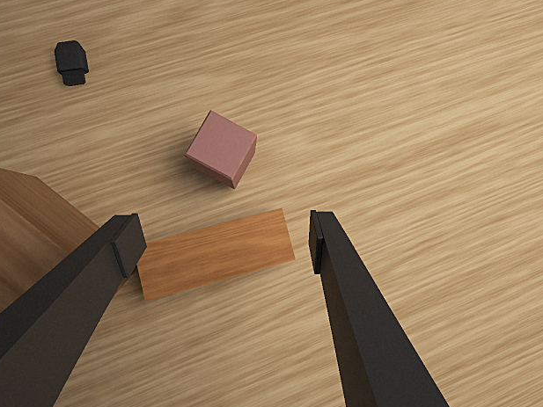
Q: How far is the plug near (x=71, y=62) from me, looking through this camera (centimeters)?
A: 20.9 cm
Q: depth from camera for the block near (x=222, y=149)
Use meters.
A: 0.175 m
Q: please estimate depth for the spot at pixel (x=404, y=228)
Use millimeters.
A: 230 mm
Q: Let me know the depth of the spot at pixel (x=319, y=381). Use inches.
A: 8.5 in
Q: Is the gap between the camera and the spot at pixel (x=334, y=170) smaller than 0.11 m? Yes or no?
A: No
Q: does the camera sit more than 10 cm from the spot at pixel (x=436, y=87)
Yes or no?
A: Yes
